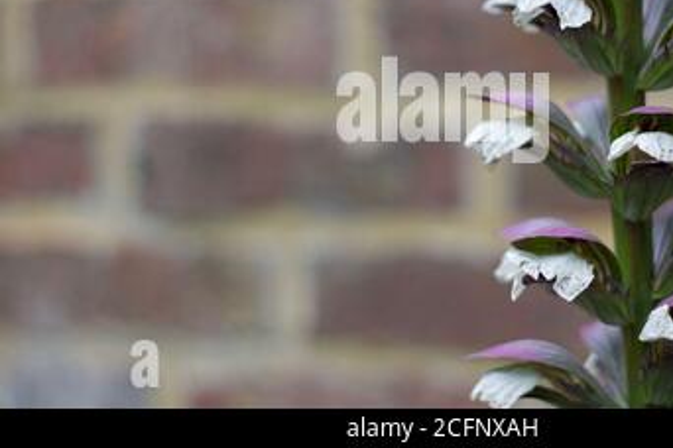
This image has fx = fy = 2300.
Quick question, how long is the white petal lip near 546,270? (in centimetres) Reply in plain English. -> Measured along its longest side, the white petal lip near 546,270 is about 3.7 centimetres.
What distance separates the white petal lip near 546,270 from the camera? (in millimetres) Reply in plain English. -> From the lens, the white petal lip near 546,270 is about 905 millimetres away.
